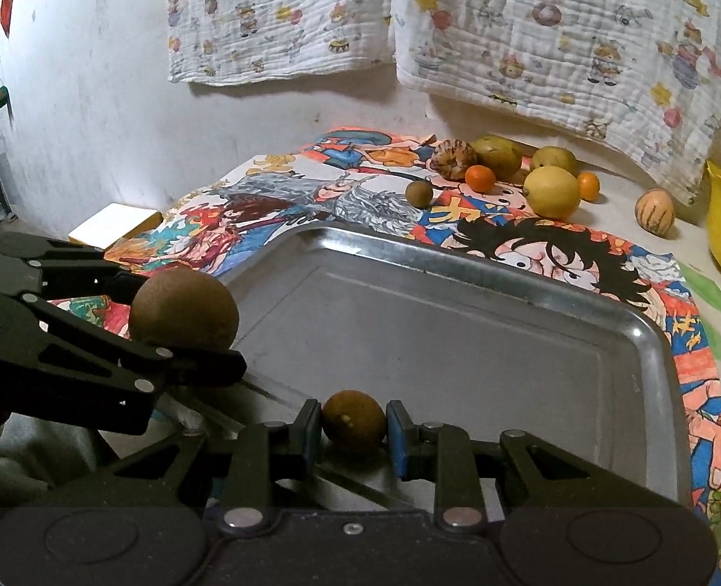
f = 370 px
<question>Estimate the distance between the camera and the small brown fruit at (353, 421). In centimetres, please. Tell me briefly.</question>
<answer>13 centimeters.</answer>
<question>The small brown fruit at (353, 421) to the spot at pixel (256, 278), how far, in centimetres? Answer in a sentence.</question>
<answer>I'd say 16 centimeters.</answer>
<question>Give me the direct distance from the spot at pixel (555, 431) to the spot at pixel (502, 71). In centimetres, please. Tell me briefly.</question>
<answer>Estimated: 42 centimeters.</answer>
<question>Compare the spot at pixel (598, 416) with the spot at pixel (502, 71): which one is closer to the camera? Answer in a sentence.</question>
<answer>The spot at pixel (598, 416) is nearer.</answer>
